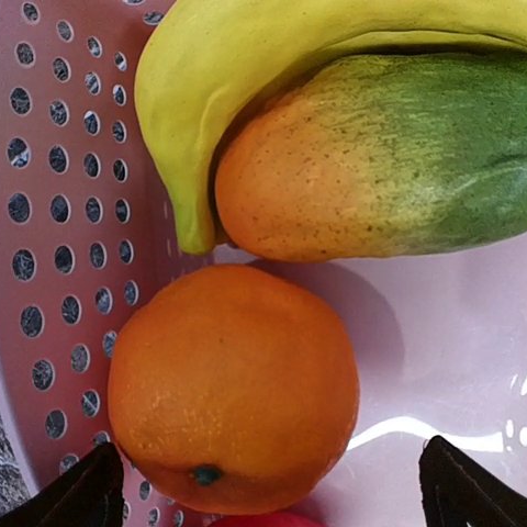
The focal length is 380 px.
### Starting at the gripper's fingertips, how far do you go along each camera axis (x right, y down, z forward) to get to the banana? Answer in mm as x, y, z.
[-5, -101, -17]

